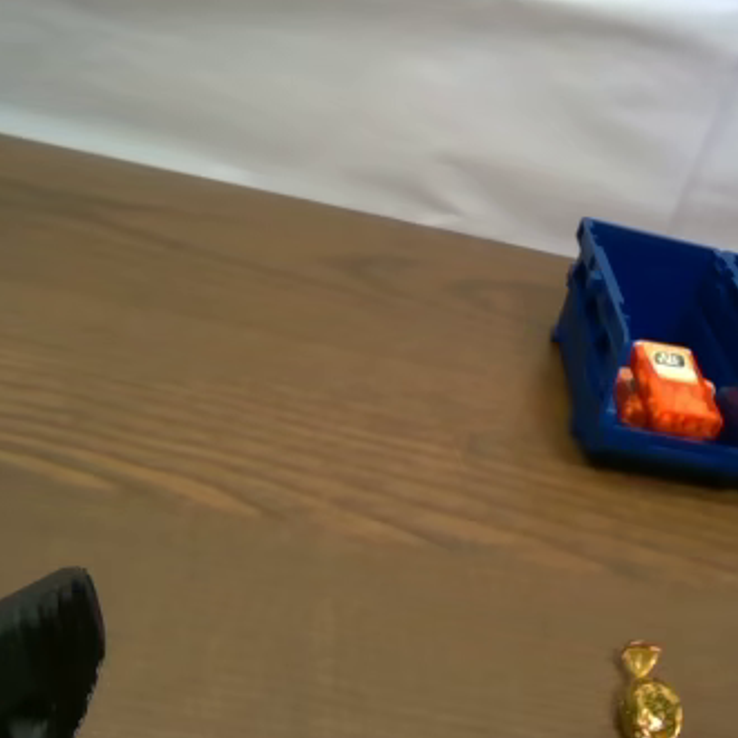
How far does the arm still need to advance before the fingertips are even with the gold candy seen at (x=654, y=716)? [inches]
4.4 in
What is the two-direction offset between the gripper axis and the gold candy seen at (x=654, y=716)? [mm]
right: 73 mm, down: 164 mm
